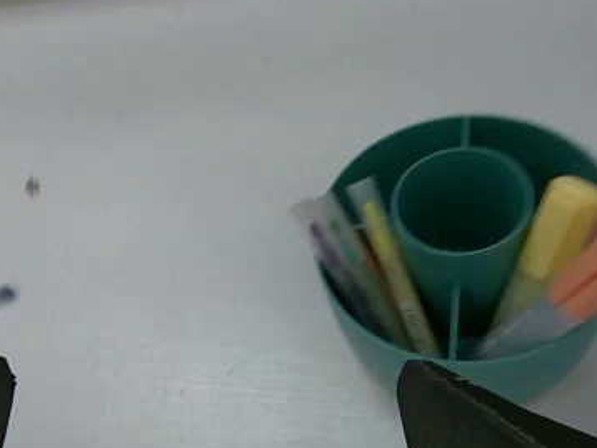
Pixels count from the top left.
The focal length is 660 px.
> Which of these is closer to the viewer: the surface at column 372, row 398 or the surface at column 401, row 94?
the surface at column 372, row 398
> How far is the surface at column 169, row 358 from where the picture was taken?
43.9 centimetres
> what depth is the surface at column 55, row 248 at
51.7 centimetres
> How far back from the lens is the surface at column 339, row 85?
54.7 centimetres
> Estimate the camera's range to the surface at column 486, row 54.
53.1 centimetres
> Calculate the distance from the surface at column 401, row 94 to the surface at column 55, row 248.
29.9 centimetres
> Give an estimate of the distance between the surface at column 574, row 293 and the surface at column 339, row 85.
30.6 centimetres
